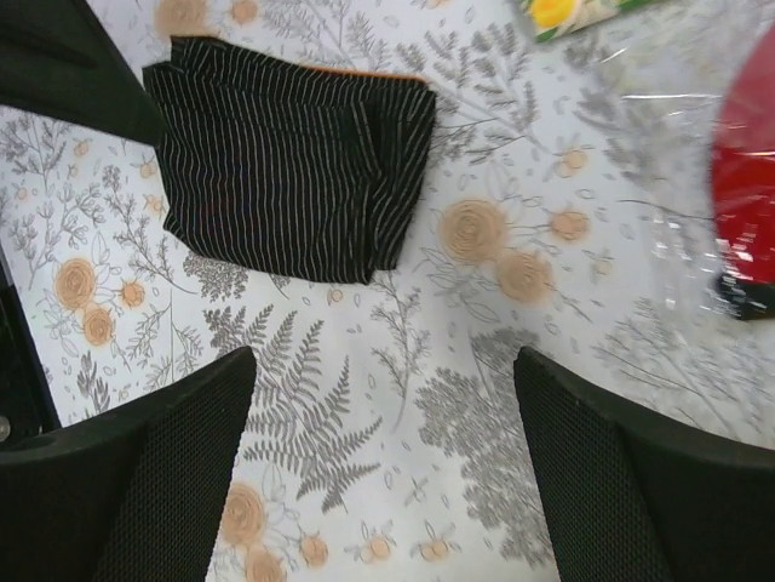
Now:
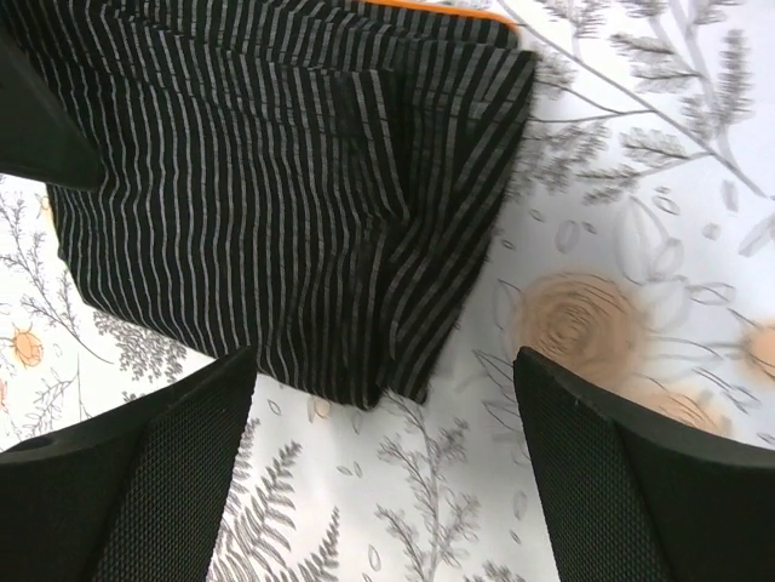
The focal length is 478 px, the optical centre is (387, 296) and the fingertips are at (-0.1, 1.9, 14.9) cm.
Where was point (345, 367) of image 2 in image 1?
[351, 259]
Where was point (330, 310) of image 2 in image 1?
[340, 230]
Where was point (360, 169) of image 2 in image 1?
[355, 152]
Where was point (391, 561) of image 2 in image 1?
[382, 381]
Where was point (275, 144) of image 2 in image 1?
[306, 146]
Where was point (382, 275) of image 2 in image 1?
[368, 204]
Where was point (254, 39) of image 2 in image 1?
[294, 93]
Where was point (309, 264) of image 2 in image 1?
[327, 209]
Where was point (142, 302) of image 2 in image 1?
[227, 239]
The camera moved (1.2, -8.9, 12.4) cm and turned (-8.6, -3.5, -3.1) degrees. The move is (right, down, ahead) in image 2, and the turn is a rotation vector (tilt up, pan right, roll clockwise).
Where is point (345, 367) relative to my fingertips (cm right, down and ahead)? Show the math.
In image 1: (351, 259)
Lens distortion: small
Corrected for the turn = (351, 259) rotated by (8.6, 3.5, 3.1) degrees = (384, 184)
Parallax in y = 184 - 367 = -183 px
Pixels from centre = 184 - 296 = -112 px
Depth = (focal length × move down - pixels from centre × move ahead) / parallax = (478 × (-8.9) - (-112) × 12.4) / (-183) = (-4254.2 - (-1388.8)) / (-183) = -2865.4 / (-183) = 15.7 cm
Right of the camera = (x - centre x) × depth / focal length = (345 - 387) × 15.7 / 478 = -1.4 cm
Down from the camera = (y - centre y) × depth / focal length = (367 - 296) × 15.7 / 478 = 2.3 cm
Offset = (right, down, depth) - fingertips = (-1.4, 2.3, 15.7) - (-0.1, 1.9, 14.9) = (-1.3, 0.4, 0.8) cm
Between the fingers? yes
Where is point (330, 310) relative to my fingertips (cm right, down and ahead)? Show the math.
In image 1: (340, 230)
Lens distortion: small
Corrected for the turn = (340, 230) rotated by (8.6, 3.5, 3.1) degrees = (374, 153)
Parallax in y = 153 - 310 = -157 px
Pixels from centre = 153 - 296 = -143 px
Depth = (focal length × move down - pixels from centre × move ahead) / parallax = (478 × (-8.9) - (-143) × 12.4) / (-157) = (-4254.2 - (-1773.2)) / (-157) = -2481 / (-157) = 15.8 cm
Right of the camera = (x - centre x) × depth / focal length = (330 - 387) × 15.8 / 478 = -1.9 cm
Down from the camera = (y - centre y) × depth / focal length = (310 - 296) × 15.8 / 478 = 0.5 cm
Offset = (right, down, depth) - fingertips = (-1.9, 0.5, 15.8) - (-0.1, 1.9, 14.9) = (-1.8, -1.4, 0.9) cm
Between the fingers? no
